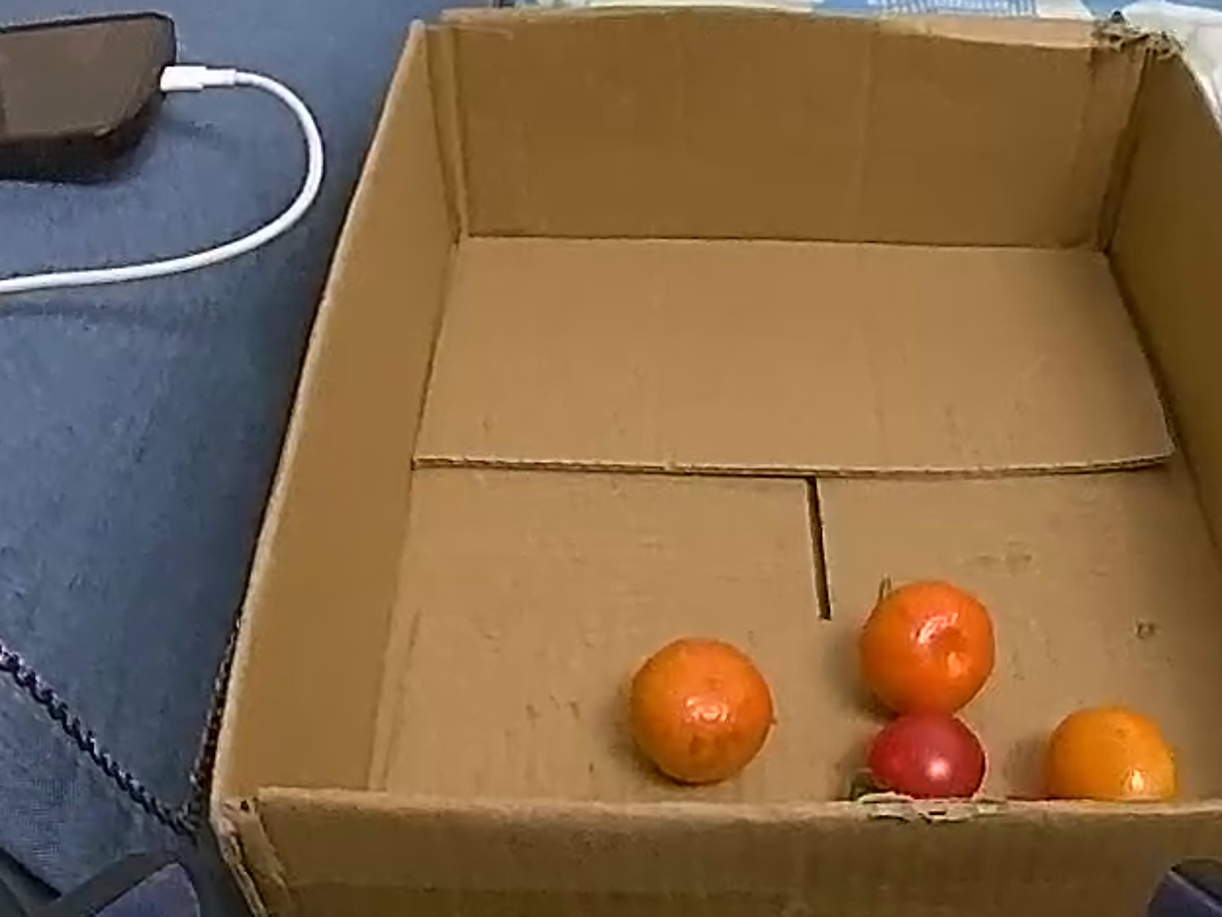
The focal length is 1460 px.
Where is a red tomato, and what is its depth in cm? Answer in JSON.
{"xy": [923, 753], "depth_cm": 38.4}
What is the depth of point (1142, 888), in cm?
29.8
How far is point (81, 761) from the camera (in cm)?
32.8
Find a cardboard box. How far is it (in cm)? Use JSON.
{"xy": [705, 320], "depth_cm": 55.0}
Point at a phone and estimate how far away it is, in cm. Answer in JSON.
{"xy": [10, 98], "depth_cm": 39.7}
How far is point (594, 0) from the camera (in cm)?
81.2
